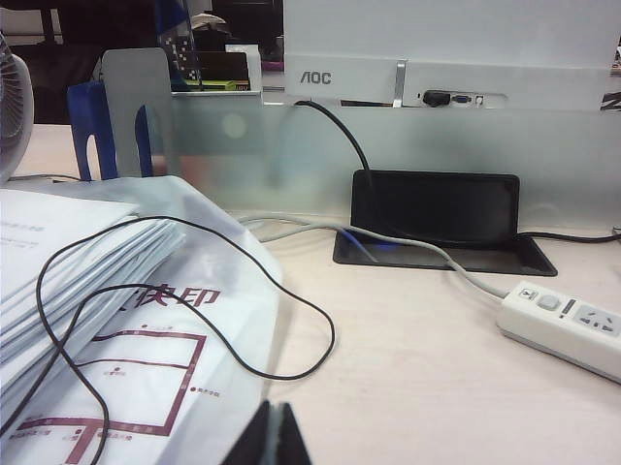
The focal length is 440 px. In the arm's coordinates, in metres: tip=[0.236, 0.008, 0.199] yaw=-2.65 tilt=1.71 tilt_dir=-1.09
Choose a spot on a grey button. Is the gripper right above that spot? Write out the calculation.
Grey button: pixel (550, 303)
Where the gripper would land: below the image
Gap right in the image ≈ 0.212 m
Gap up in the image ≈ 0.275 m
Image right, in the arm's axes = (cos(yaw), sin(yaw)) = (cos(-2.65), sin(-2.65)) = (-0.882, -0.472)
Image up, in the arm's axes = (-sin(yaw), cos(yaw)) = (0.472, -0.882)
Move = gap right × image right + gap up × image up = 0.212 × (-0.882, -0.472) + 0.275 × (0.472, -0.882) = (-0.057, -0.343) m
Goal = tip + move = (0.236, 0.008) + (-0.057, -0.343) = (0.179, -0.335) m
Length of the move = √((-0.057)² + (-0.343)²) = 0.348 m
Lined up (within 0.02 m)? 0.348 ≥ 0.02, so no
